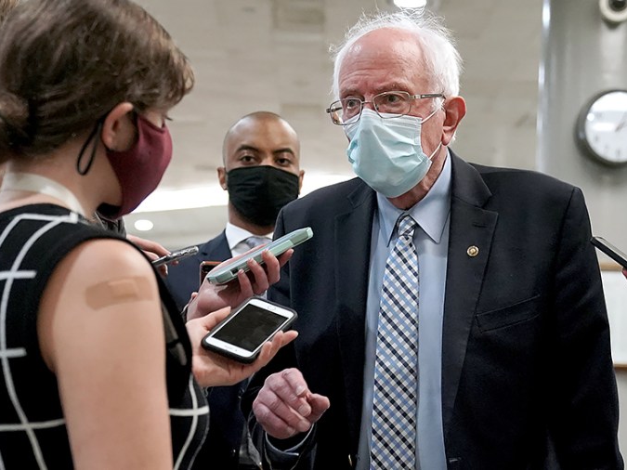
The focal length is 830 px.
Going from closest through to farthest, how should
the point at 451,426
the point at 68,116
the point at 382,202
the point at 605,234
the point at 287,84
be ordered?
the point at 68,116 → the point at 451,426 → the point at 382,202 → the point at 605,234 → the point at 287,84

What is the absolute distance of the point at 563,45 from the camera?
461cm

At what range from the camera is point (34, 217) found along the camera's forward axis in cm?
102

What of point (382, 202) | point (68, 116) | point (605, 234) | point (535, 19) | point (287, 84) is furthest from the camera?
point (287, 84)

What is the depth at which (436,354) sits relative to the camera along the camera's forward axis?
1857 millimetres

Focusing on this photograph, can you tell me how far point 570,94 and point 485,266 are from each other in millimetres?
3044

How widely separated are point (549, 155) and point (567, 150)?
0.33 ft

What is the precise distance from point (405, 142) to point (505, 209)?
29cm

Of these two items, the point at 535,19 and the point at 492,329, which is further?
the point at 535,19

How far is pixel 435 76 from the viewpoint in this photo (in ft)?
6.88

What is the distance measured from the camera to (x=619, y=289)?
4.60 meters

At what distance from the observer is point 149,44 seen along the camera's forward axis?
1.09 meters

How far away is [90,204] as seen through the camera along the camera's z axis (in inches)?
44.1

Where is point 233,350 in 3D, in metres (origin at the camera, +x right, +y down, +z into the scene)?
(-0.13, 0.20, 1.42)

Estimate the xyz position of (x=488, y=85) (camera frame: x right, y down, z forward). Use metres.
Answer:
(1.71, -1.46, 8.10)

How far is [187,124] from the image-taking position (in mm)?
9399

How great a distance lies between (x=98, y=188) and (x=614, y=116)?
394cm

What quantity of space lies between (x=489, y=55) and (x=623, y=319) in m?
3.31

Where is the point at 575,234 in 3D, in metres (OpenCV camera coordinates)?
(0.60, 0.00, 1.90)

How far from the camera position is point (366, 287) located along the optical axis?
1979 mm

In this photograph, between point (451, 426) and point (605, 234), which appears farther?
point (605, 234)

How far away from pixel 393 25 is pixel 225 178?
1697 millimetres

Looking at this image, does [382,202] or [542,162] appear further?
[542,162]
